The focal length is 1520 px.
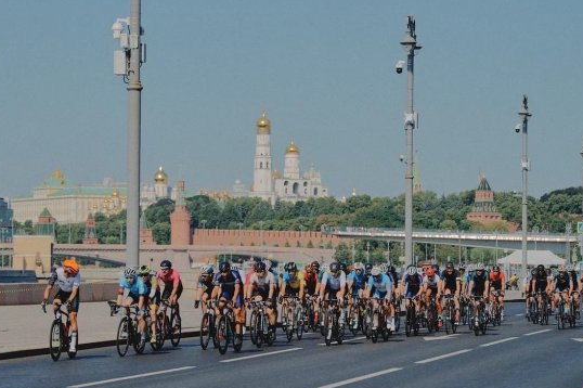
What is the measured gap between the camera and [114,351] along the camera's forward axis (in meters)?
25.7

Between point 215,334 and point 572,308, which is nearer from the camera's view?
point 215,334

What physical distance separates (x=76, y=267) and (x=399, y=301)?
1326 centimetres

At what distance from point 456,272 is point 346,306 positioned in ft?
13.5

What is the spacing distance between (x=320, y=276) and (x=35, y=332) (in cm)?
632

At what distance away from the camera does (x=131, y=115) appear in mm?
28416

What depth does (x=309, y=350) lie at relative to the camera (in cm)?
2656

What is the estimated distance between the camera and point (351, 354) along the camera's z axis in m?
25.3

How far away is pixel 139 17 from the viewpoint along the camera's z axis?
93.1 feet

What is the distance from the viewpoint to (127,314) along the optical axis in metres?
24.6

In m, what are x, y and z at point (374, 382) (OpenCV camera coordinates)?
(1.07, 2.43, 19.56)

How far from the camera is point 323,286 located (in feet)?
94.6

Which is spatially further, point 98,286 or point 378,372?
point 98,286

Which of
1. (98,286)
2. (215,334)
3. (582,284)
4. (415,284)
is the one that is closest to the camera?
(215,334)

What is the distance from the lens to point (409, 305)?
32.4 m

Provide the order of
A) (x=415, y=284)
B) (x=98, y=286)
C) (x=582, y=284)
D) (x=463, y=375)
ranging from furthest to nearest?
(x=98, y=286), (x=582, y=284), (x=415, y=284), (x=463, y=375)

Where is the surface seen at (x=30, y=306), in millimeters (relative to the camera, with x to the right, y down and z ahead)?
(-7681, 3306, 44619)

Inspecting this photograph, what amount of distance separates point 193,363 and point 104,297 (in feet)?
93.3

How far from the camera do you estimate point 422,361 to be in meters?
23.7

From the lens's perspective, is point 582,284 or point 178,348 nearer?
point 178,348

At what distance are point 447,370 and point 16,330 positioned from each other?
39.2ft

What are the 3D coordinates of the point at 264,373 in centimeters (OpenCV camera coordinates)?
(-37, 248, 2094)

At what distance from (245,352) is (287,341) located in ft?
12.6
